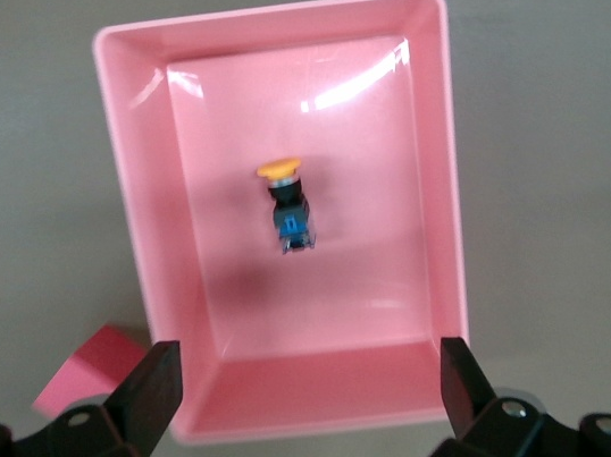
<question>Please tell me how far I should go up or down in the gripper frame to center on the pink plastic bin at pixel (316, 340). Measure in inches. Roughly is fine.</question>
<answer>Shift 5 in down.</answer>
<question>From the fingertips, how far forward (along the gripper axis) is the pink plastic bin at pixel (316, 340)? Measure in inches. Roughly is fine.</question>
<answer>Looks like 10 in.</answer>
